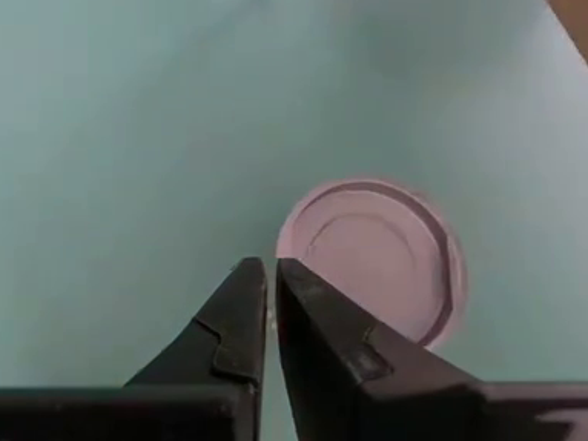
Less than 200 mm between the lens and point (499,3)?
no
What's the depth to point (376,88)?
286 mm
Point (383,368) — depth?
64 mm
I need the actual distance from point (542,374) to point (97,65), not the on-screen one.
276 mm
